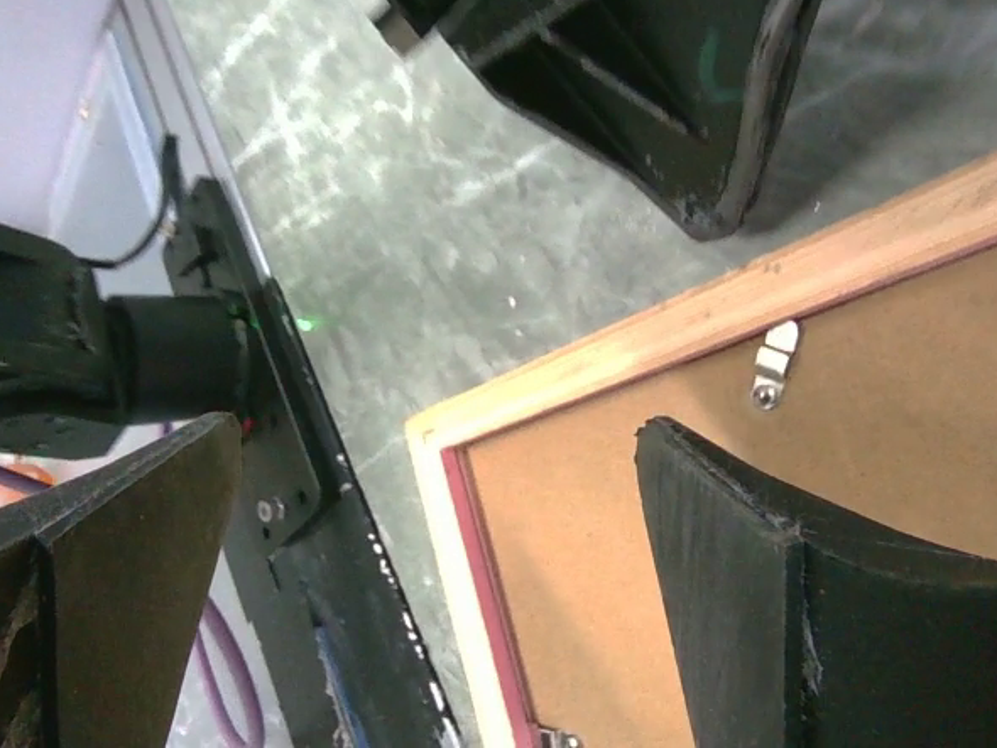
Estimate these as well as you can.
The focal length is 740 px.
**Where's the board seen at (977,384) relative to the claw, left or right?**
With the gripper as reference, the board seen at (977,384) sits to the right.

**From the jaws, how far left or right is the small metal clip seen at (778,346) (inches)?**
The side-to-side move that centers the gripper on the small metal clip seen at (778,346) is 3.2 inches to the right.

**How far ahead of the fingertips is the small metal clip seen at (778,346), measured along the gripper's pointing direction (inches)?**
Along the tool axis, the small metal clip seen at (778,346) sits beyond the tool tip by 1.3 inches.

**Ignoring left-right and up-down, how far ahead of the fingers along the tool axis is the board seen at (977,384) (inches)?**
The gripper's remaining advance to be level with the board seen at (977,384) is 0.3 inches.

